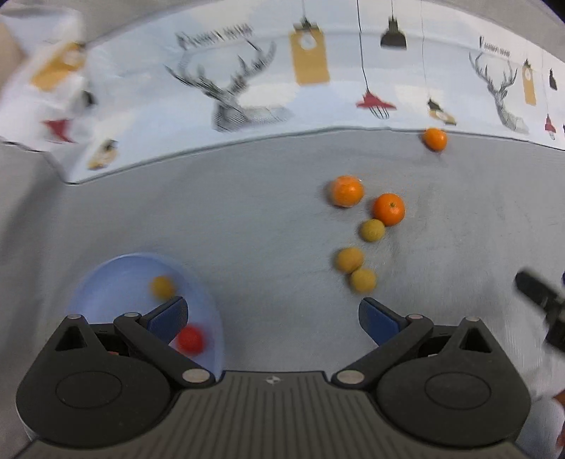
### Is the small yellow fruit at x=162, y=287 at a shallower depth than the grey table at x=265, y=219?
Yes

### Which is closest to the camera between the white backdrop at x=247, y=88 and the pale blue bowl at x=117, y=275?
The pale blue bowl

### Estimate the camera's range to the point at x=395, y=205. (Unit: cm)
27 cm

### What is the distance between the camera and the point at x=162, y=77? (Unit: cm)
37 cm

### please estimate depth for the red fruit at x=190, y=339
(Unit: cm)
22 cm

### Is the point at x=447, y=207 nearer the camera than the point at x=404, y=343, or is it the reverse?
The point at x=404, y=343

